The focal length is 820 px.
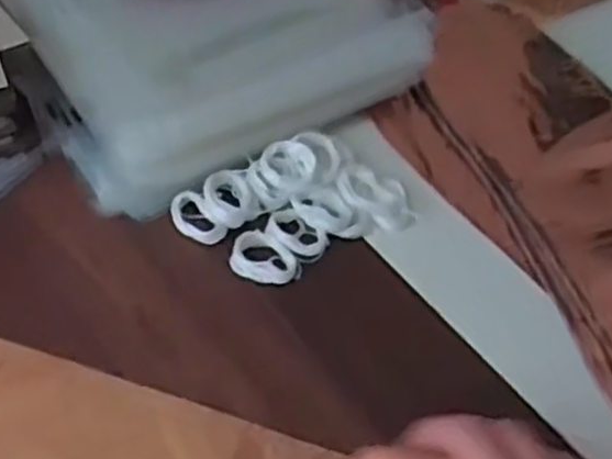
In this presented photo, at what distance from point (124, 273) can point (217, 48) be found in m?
0.163

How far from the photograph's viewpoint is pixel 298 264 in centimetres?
45.9

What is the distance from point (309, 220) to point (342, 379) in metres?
0.104

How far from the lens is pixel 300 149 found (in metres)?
0.498

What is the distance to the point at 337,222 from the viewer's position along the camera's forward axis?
479mm

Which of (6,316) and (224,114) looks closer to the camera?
(6,316)

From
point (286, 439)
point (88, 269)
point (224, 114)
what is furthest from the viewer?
point (224, 114)

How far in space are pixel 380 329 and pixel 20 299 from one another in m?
0.192

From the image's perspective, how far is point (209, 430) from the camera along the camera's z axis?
387 millimetres

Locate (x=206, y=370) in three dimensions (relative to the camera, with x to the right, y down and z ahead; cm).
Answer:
(-5.0, 7.1, 41.1)

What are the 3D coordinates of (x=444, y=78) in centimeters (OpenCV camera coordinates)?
(8.9, -9.9, 57.1)

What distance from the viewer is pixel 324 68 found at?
53.4cm

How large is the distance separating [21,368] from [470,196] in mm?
282

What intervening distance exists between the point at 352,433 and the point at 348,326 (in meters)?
0.065

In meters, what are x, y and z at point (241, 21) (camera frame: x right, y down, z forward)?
(-0.043, -0.134, 0.541)

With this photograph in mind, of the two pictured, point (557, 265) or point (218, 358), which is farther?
point (557, 265)

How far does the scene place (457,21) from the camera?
60.3 cm

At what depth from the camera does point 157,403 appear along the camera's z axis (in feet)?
1.290

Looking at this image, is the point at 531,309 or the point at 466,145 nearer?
the point at 531,309

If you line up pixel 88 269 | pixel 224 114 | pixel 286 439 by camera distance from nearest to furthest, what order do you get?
pixel 286 439, pixel 88 269, pixel 224 114

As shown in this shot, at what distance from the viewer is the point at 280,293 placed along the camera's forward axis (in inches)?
17.58

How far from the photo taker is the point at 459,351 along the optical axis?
1.436 ft

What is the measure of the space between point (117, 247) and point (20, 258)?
0.054 meters
